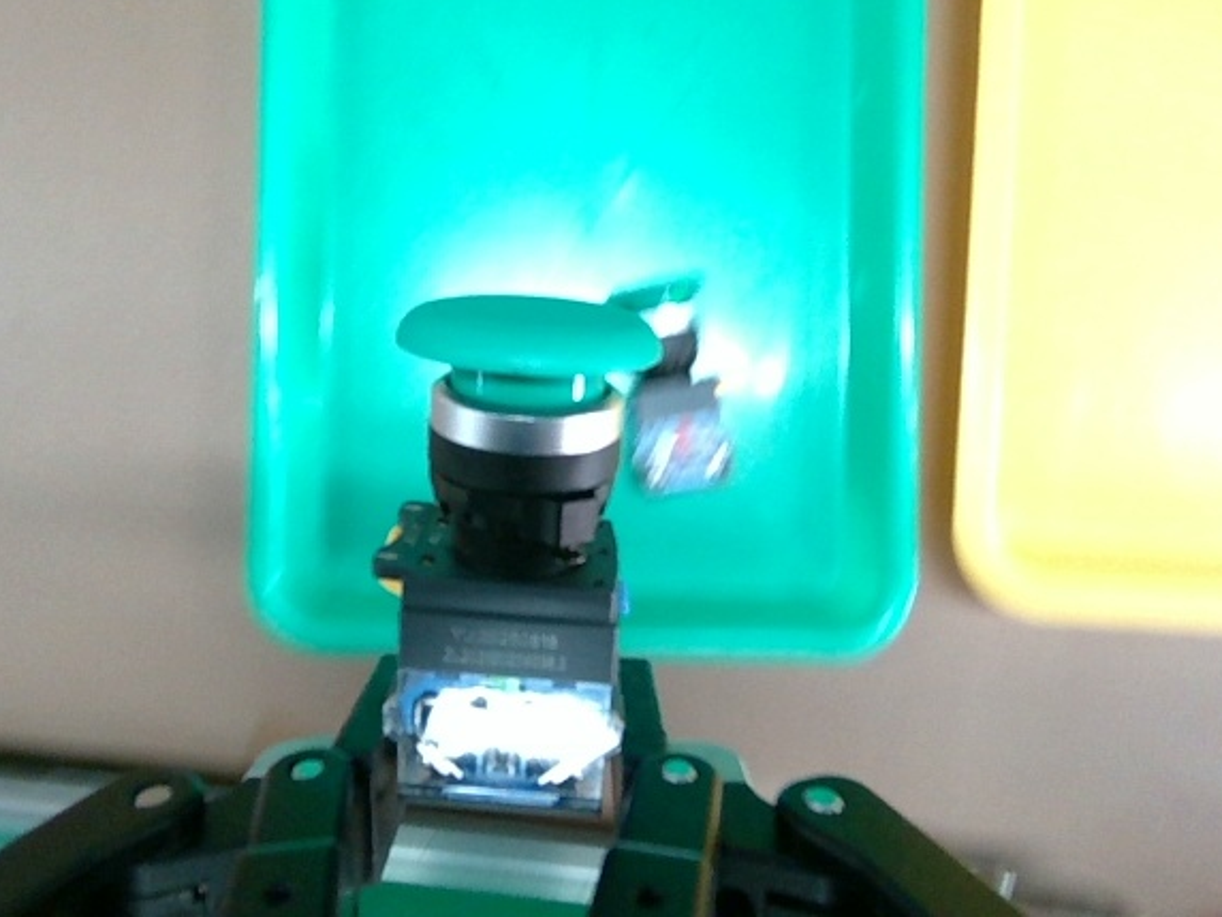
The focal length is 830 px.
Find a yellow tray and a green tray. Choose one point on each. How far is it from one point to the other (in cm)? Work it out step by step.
Yellow tray: pixel (1103, 511), depth ≈ 33.5 cm
Green tray: pixel (584, 95), depth ≈ 33.3 cm
Difference in the image plane ≈ 27.1 cm
Depth difference = 33.5 - 33.3 = 0.2 cm
Distance = √(difference in the image plane² + depth difference²) = √(27.1² + 0.2²) = 27.1 cm
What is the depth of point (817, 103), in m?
0.34
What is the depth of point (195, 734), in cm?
32.8
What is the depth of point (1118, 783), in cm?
33.6
